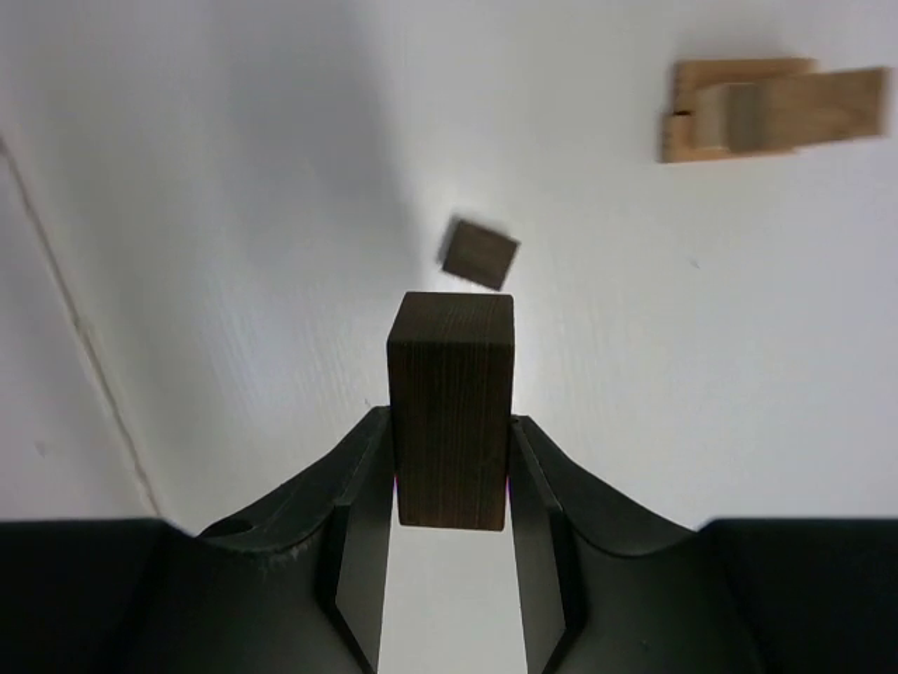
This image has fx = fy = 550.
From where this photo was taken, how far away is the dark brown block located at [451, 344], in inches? 4.9 inches
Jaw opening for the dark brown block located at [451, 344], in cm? 2.8 centimetres
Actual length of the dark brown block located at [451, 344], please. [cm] 6.3 centimetres
